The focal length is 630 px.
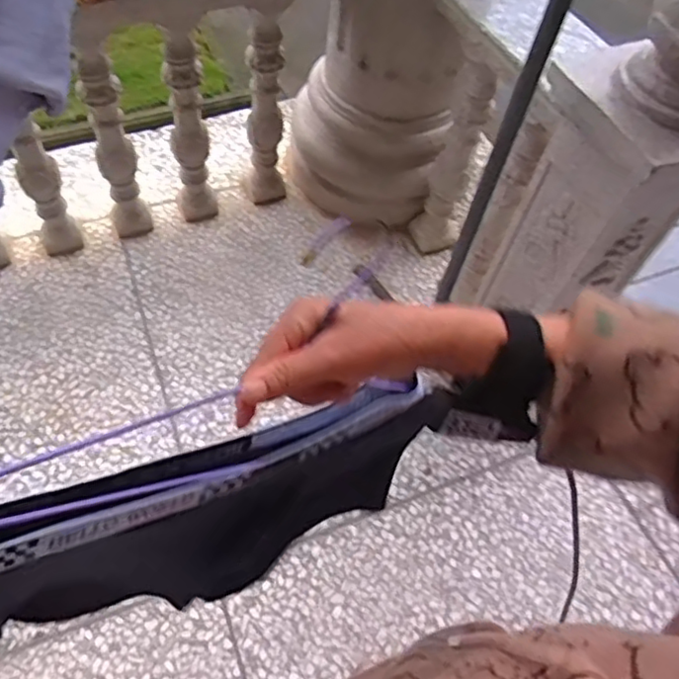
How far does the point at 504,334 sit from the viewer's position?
402mm

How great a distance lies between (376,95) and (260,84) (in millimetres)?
292

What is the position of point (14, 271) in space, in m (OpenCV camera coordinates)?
(-0.863, -0.180, 1.583)

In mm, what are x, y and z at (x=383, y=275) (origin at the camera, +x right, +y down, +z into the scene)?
(116, -181, 1718)

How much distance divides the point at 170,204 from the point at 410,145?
70.3 cm

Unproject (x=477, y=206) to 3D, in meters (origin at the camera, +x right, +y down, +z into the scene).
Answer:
(0.270, -0.268, 1.250)

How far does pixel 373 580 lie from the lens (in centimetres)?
134.9

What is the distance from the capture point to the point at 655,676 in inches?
10.69

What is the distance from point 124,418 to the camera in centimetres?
144.4

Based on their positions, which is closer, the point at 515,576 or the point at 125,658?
the point at 125,658

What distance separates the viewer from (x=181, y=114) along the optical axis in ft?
4.83

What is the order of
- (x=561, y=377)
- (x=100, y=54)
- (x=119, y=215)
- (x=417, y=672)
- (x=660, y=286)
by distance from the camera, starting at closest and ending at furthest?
(x=561, y=377) → (x=417, y=672) → (x=100, y=54) → (x=119, y=215) → (x=660, y=286)

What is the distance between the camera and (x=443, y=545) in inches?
54.93

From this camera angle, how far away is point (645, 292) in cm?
183.8

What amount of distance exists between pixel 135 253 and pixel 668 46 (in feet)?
4.28

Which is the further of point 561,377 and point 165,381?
point 165,381

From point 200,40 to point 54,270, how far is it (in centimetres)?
151.1

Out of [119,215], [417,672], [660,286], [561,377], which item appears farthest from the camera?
[660,286]

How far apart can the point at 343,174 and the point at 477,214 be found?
558 millimetres

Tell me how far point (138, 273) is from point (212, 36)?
4.906 ft

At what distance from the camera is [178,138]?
1548mm

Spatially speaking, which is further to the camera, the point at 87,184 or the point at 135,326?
the point at 87,184

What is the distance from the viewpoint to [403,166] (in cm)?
165.6
